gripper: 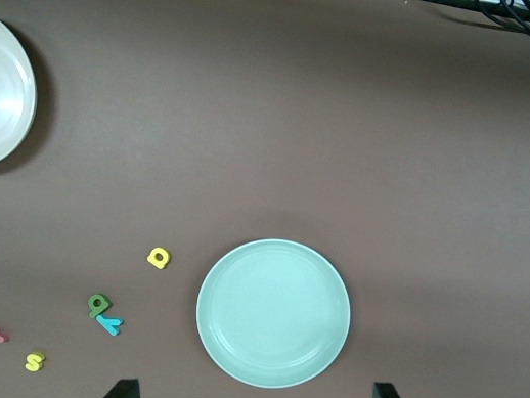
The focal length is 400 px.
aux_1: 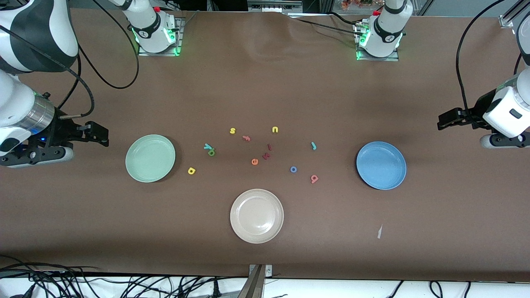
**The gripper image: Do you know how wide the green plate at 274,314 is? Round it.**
20 centimeters.

